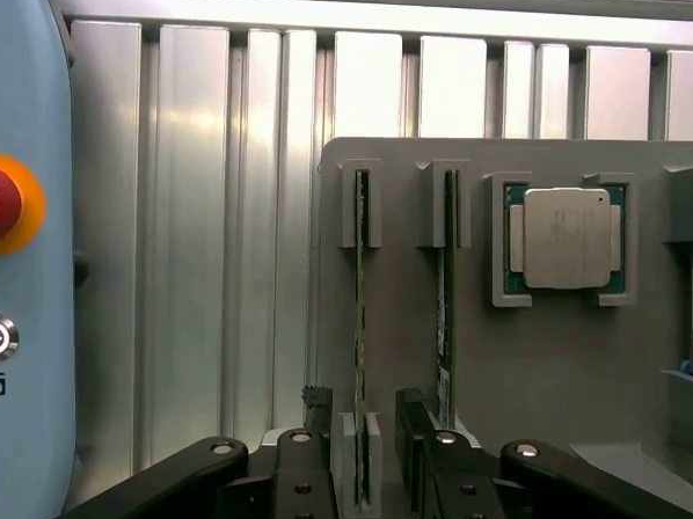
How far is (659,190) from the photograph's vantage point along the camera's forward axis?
0.210 meters

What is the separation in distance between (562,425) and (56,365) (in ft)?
0.715

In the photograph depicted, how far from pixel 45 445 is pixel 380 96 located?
20.1 centimetres

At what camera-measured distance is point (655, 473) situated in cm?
19.0

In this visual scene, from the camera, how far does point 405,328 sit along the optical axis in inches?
8.08

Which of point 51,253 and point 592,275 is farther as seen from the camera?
point 592,275

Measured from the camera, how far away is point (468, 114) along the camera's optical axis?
21.3 cm

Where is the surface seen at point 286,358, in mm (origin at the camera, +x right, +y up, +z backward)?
(-28, -46, -212)

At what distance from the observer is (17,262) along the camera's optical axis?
0.168m

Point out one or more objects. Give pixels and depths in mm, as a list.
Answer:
- square silver processor [567, 238]: 194 mm
- grey fixture [532, 381]: 208 mm
- slatted table [208, 264]: 210 mm
- blue teach pendant [21, 264]: 169 mm

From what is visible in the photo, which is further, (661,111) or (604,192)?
(661,111)

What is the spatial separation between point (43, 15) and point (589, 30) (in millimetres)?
234

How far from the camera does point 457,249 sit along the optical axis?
0.205 m

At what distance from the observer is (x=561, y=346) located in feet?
0.684

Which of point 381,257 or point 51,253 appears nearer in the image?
point 51,253

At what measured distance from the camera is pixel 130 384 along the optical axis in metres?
0.209

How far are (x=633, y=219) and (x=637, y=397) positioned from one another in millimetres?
84

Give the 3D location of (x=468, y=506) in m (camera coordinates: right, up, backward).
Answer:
(0.021, -0.043, -0.078)
